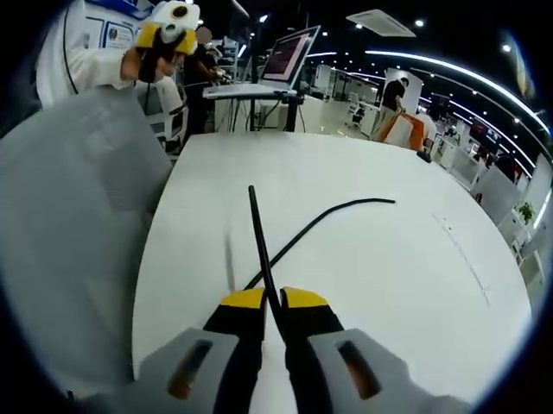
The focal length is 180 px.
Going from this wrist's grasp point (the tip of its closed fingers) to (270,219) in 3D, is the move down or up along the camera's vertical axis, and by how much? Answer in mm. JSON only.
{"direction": "up", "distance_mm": 45}

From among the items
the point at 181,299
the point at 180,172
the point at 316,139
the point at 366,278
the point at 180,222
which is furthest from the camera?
the point at 316,139

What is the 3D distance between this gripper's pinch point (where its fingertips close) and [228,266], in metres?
0.09

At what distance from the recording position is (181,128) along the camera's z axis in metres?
1.48

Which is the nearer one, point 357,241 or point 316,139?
point 357,241

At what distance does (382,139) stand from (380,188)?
315.4 centimetres

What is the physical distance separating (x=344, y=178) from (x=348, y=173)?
0.117 feet

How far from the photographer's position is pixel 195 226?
0.761 feet

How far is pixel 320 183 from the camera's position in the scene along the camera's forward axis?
1.140 feet

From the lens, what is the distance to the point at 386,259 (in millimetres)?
216

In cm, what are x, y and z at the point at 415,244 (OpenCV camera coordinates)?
(23.9, 6.3, 24.1)

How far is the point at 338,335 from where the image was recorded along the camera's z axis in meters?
0.06

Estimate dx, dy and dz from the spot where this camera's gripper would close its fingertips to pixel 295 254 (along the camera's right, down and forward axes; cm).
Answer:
(1.9, -0.5, 8.9)

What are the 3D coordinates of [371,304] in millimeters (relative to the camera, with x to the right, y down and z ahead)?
(109, 110, 165)

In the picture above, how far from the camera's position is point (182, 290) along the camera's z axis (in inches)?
6.31

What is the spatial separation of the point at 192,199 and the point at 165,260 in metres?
0.12

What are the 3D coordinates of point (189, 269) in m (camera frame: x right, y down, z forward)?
(-0.098, 0.070, 0.181)

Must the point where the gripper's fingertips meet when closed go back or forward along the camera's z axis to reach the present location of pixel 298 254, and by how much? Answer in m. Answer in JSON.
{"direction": "forward", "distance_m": 0.090}

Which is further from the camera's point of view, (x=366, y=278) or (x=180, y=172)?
(x=180, y=172)

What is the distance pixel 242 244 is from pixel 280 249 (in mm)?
47

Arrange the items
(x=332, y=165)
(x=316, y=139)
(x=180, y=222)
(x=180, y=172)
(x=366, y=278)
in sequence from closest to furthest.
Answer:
1. (x=366, y=278)
2. (x=180, y=222)
3. (x=180, y=172)
4. (x=332, y=165)
5. (x=316, y=139)

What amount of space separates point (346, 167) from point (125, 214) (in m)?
0.47

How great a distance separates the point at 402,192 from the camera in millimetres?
367

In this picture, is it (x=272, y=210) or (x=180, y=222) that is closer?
(x=180, y=222)

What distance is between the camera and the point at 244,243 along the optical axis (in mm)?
220

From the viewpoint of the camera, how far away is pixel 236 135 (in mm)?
513

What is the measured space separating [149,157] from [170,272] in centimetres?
24.0
